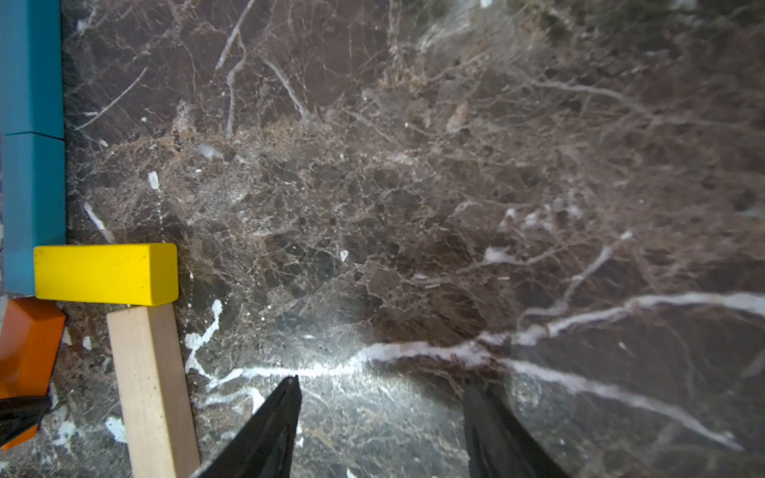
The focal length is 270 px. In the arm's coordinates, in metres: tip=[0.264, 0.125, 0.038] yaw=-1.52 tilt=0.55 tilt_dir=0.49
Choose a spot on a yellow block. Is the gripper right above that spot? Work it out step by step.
Yellow block: pixel (123, 273)
Spot straight below the gripper: (396, 360)
Offset right in the image ~ -0.141 m
Offset up in the image ~ 0.035 m
Image right, in the arm's axes = (cos(yaw), sin(yaw)) = (cos(-1.52), sin(-1.52)) = (0.051, -0.999)
Image up, in the arm's axes = (-sin(yaw), cos(yaw)) = (0.999, 0.051)
Move = offset right * image right + offset up * image up = -0.141 * (0.051, -0.999) + 0.035 * (0.999, 0.051) = (0.028, 0.143) m
New position = tip + move = (0.264, 0.125) + (0.028, 0.143) = (0.292, 0.268) m
Length of the move = sqrt(0.028**2 + 0.143**2) = 0.146 m
Lined up (within 0.02 m)? 0.146 >= 0.02, so no
